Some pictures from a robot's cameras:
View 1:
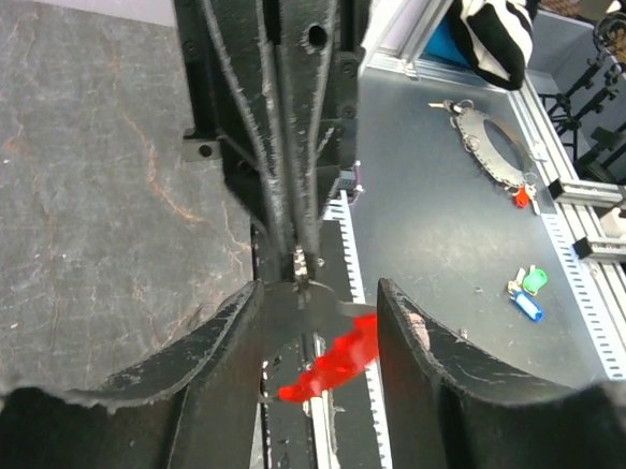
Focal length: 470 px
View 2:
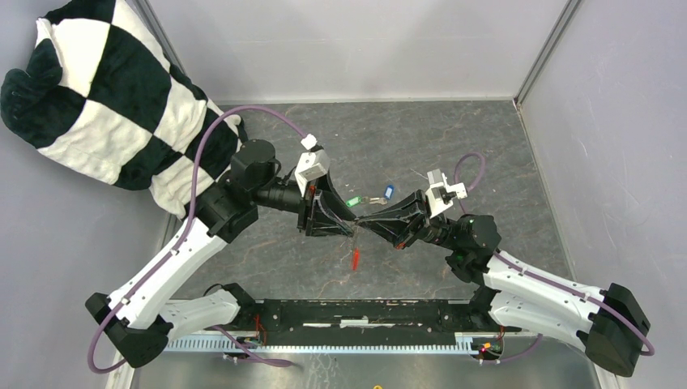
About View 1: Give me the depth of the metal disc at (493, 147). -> 30.3 inches.
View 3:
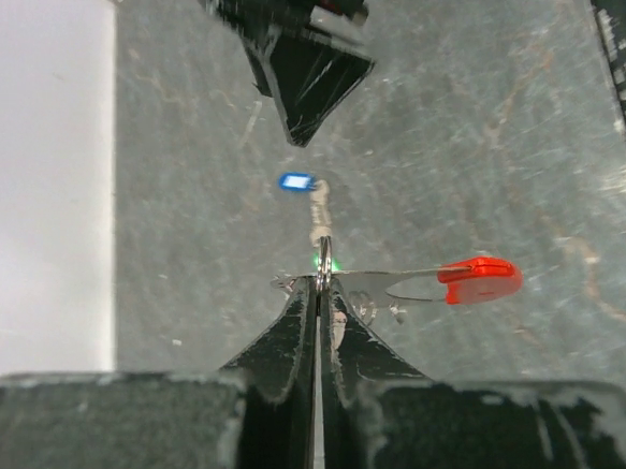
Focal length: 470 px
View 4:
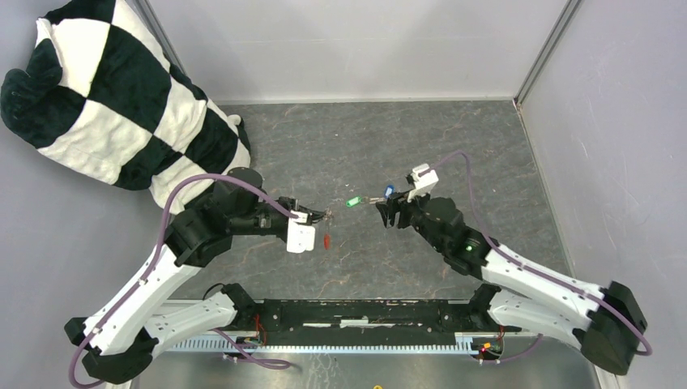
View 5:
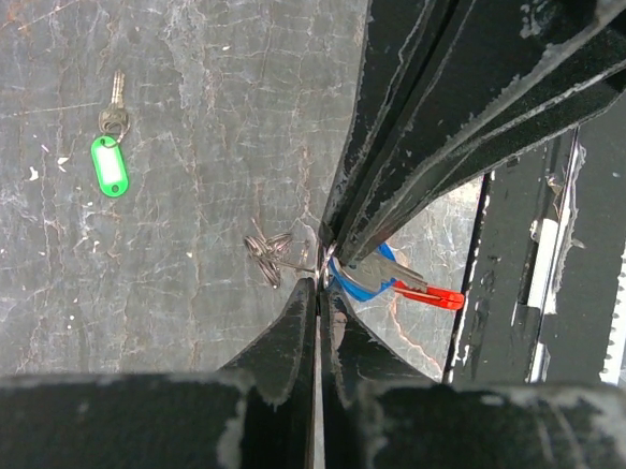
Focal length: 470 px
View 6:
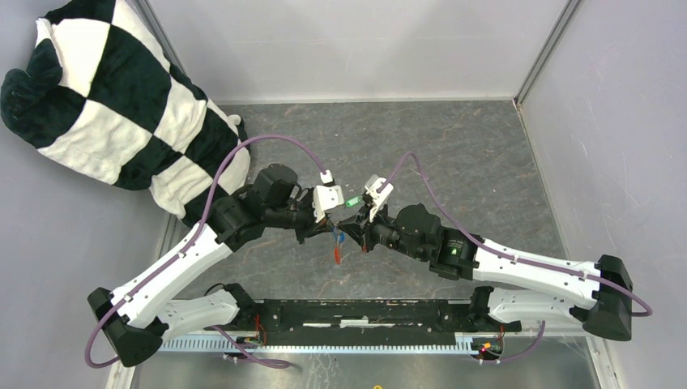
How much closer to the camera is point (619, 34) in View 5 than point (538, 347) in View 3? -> 11.2 inches.
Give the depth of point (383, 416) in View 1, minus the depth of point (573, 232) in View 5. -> 5.2 inches.
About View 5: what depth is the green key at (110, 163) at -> 14.4 inches.
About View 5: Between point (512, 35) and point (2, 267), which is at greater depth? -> Point (2, 267).
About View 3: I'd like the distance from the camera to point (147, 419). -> 1.3 inches.
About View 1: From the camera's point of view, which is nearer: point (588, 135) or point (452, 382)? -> Point (452, 382).
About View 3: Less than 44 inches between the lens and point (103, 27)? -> Yes.
